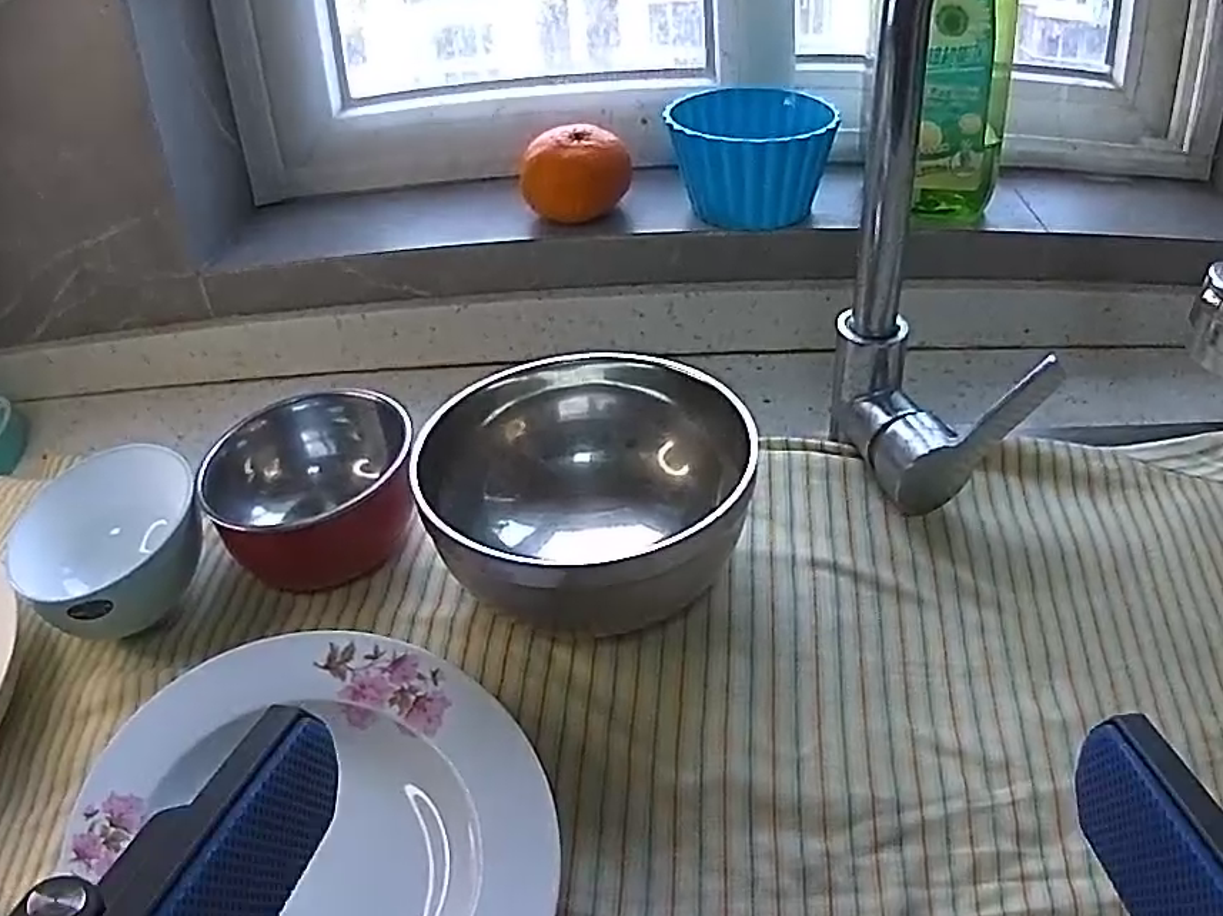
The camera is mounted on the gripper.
Is the chrome faucet closer to the image's right edge than to its left edge?
Answer:
yes
Is the claim 'the green soap bottle at <971, 26> is not on the right side of the photo' correct?
Answer:
no
